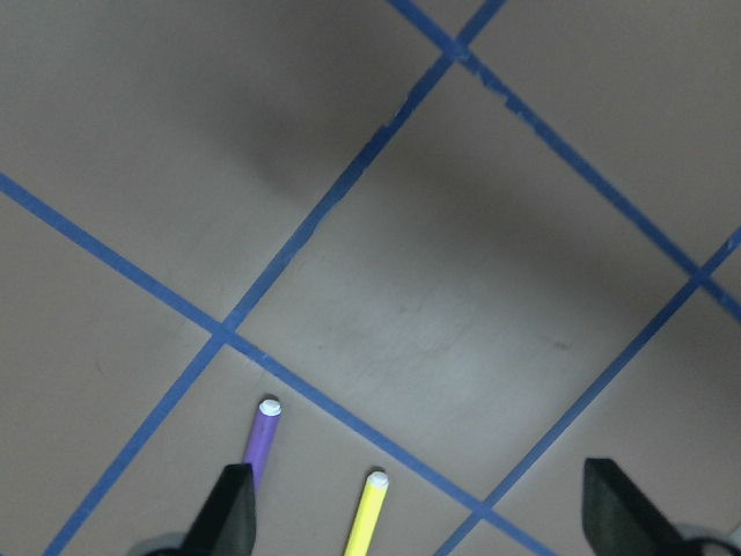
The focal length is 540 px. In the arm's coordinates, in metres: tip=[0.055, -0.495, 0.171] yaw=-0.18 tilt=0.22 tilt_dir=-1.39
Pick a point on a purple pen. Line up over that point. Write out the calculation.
Purple pen: pixel (269, 411)
Spot straight below the gripper: (370, 284)
Offset right in the picture ≈ -0.068 m
Offset up in the picture ≈ -0.083 m
Picture right, in the arm's axes = (cos(yaw), sin(yaw)) = (cos(-0.18), sin(-0.18)) = (0.984, -0.179)
Picture up, in the arm's axes = (-sin(yaw), cos(yaw)) = (0.179, 0.984)
Move = offset right × picture right + offset up × picture up = -0.068 × (0.984, -0.179) + (-0.083) × (0.179, 0.984) = (-0.082, -0.070) m
Target = tip + move = (0.055, -0.495) + (-0.082, -0.070) = (-0.027, -0.565) m
Length of the move = √((-0.082)² + (-0.070)²) = 0.108 m
Lined up before the move (within 0.02 m)? 0.108 ≥ 0.02, so no
